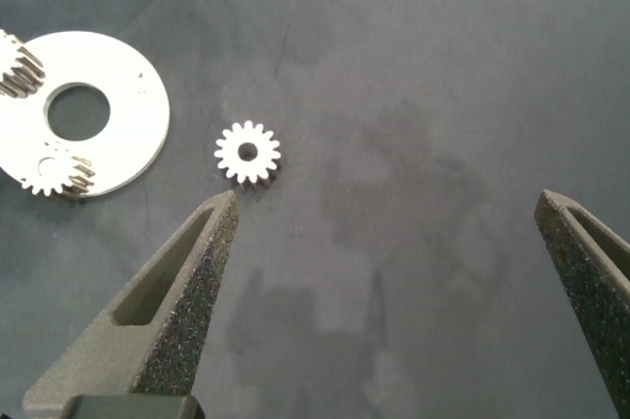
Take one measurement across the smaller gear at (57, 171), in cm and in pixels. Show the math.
Physical span ≈ 3.5 cm
Edge pixels: (56, 194), (60, 147)
Span in pixels = √((60 - 56)² + (194 - 147)²) = 47 px
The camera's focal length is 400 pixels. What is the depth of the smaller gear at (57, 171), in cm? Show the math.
Depth = focal length · physical span / span in pixels = 400 · 3.5 / 47 = 29.8 cm
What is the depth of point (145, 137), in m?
0.327
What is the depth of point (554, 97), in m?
0.390
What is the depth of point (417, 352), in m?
0.340
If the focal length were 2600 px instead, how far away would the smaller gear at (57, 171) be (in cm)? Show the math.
Depth = focal length · physical span / span in pixels = 2600 · 3.5 / 47 = 193.6 cm
